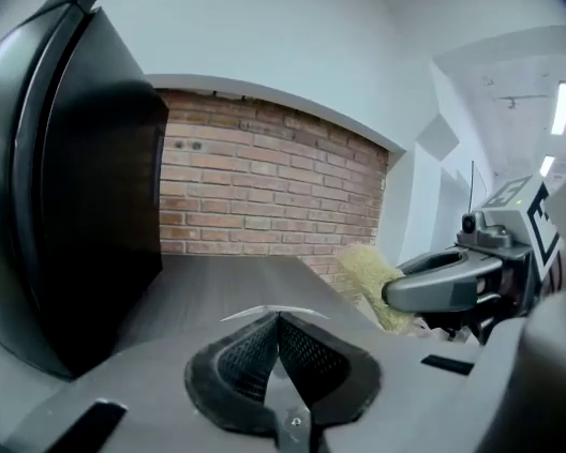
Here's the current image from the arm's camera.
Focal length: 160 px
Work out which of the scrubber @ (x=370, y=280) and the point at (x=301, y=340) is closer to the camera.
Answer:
point at (x=301, y=340)
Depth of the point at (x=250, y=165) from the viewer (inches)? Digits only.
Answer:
25.6
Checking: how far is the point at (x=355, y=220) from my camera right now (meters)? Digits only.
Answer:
0.897
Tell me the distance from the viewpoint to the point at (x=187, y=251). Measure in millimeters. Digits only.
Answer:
615
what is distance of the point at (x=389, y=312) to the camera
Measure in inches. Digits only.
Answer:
4.7
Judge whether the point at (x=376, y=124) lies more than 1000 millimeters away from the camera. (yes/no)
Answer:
no
